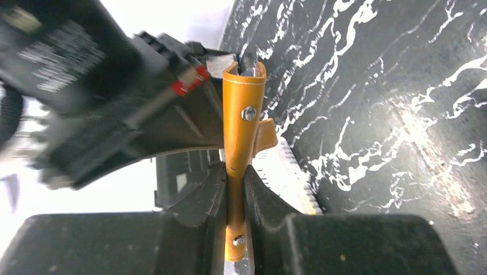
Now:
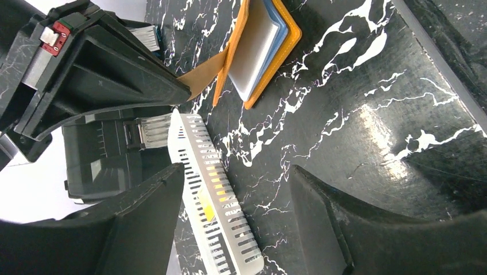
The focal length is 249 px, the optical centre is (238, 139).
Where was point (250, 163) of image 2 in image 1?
[348, 187]
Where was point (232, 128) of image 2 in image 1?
[327, 152]
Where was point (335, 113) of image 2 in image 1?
[471, 144]
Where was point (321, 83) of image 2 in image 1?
[452, 115]
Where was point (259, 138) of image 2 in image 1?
[362, 164]
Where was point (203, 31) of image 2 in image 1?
[294, 61]
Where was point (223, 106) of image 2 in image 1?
[316, 131]
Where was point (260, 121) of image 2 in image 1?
[365, 147]
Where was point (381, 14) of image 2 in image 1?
out of view
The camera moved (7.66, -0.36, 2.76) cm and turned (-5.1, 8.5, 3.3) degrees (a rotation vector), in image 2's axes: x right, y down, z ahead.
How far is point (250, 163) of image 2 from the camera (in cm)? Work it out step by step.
In image 1: (348, 187)
Lens distortion: small
With the camera's turn undone = (348, 187) rotated by (5.1, -8.5, -3.3) degrees = (307, 157)
Disparity in x = 307 - 250 = 57 px
Pixels from centre = 307 - 238 = 69 px
Depth = (focal length * move right - pixels from centre * move ahead) / disparity = (249 * 7.66 - 69 * 2.76) / 57 = (1907.34 - 190.44) / 57 = 1716.9 / 57 = 30.1 cm
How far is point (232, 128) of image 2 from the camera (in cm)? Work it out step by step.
In image 1: (327, 152)
Lens distortion: small
With the camera's turn undone = (327, 152) rotated by (5.1, -8.5, -3.3) degrees = (287, 126)
Disparity in x = 287 - 232 = 55 px
Pixels from centre = 287 - 238 = 49 px
Depth = (focal length * move right - pixels from centre * move ahead) / disparity = (249 * 7.66 - 49 * 2.76) / 55 = (1907.34 - 135.24) / 55 = 1772.1 / 55 = 32.2 cm
